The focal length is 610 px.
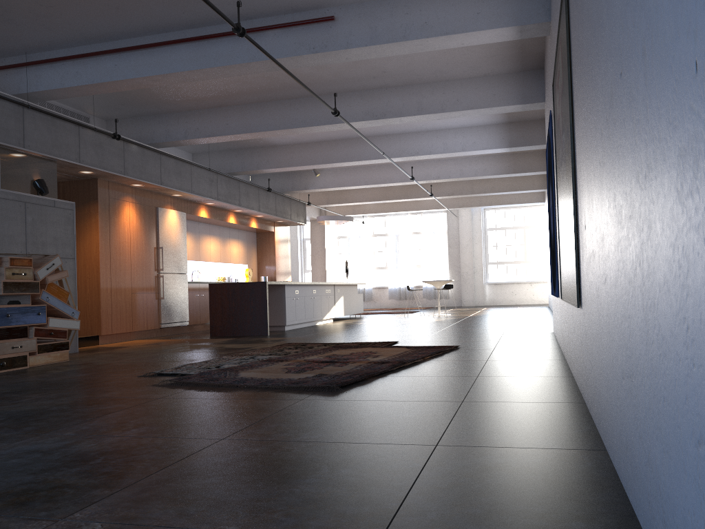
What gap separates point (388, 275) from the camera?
2450 cm

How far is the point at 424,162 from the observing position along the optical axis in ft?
50.8

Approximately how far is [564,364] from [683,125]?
4691 millimetres

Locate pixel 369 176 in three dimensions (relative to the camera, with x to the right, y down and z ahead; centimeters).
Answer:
(-24, -262, 1581)

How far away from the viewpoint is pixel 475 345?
7654mm

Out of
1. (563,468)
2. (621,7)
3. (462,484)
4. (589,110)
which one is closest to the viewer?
(621,7)

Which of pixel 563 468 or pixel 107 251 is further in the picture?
pixel 107 251

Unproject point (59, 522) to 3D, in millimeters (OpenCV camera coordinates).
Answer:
(-1058, 812, 2024)

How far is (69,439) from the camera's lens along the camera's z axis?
3.22 metres

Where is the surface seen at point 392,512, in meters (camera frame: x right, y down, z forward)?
(0.05, 0.77, 2.01)

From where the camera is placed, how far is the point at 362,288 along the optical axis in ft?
80.2

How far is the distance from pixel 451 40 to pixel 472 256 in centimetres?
1703

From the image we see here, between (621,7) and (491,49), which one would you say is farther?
(491,49)

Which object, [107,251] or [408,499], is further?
[107,251]

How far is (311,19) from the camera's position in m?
6.90

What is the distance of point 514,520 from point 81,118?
1099 centimetres

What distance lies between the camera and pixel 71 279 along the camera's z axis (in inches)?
340

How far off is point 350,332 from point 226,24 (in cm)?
556

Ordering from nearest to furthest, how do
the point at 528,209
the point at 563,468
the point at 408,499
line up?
1. the point at 408,499
2. the point at 563,468
3. the point at 528,209

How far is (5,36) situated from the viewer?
739 centimetres

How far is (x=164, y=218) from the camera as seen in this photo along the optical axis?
11629 mm

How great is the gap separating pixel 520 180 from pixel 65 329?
13416mm

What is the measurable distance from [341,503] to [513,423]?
140 centimetres
